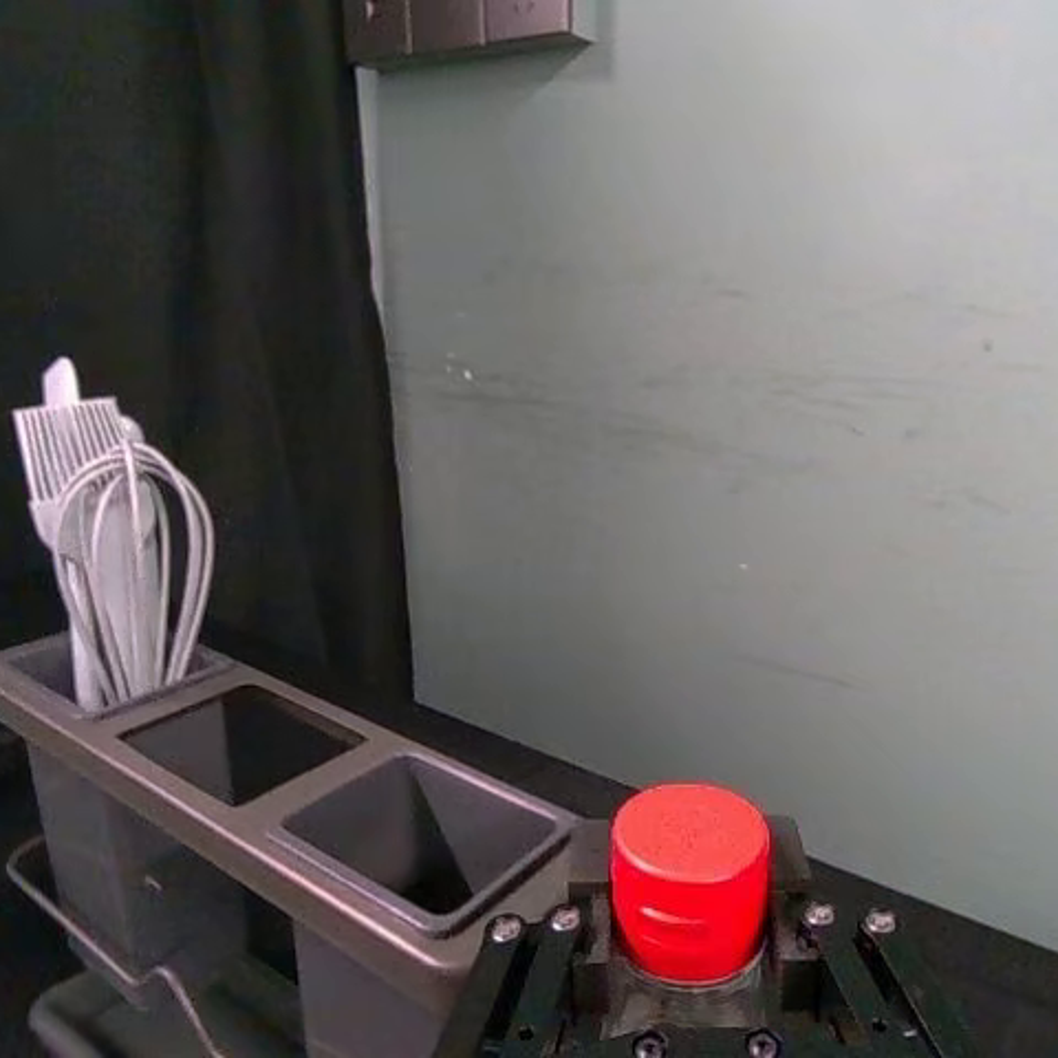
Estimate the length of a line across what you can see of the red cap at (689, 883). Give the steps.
Physical size: about 2.9 cm
Endpoints: (689, 785), (689, 981)
Apparent size = 981 - 785 = 196 px
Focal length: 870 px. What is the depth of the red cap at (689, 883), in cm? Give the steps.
Depth = focal length * physical size / apparent size = 870 * 2.9 / 196 = 12.9 cm
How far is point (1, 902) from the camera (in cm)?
40.5
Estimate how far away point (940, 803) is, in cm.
72.8
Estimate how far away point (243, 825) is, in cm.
21.7
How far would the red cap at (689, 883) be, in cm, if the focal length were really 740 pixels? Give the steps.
Depth = focal length * physical size / apparent size = 740 * 2.9 / 196 = 10.9 cm
